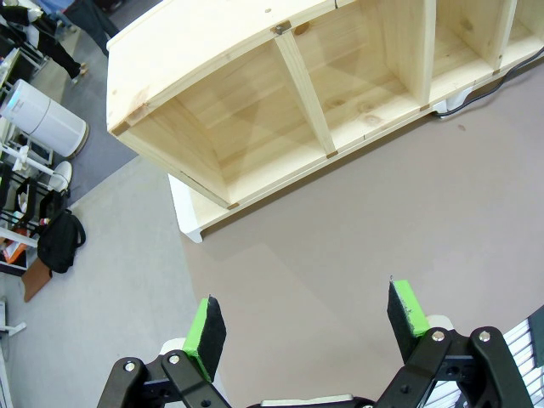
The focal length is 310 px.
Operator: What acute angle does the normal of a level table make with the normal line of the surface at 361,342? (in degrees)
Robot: roughly 0 degrees
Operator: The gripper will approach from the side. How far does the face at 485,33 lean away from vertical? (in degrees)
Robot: roughly 1 degree
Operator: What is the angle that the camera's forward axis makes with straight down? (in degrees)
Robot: roughly 28 degrees
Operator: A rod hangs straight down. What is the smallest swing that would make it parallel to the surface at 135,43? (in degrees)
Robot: roughly 88 degrees
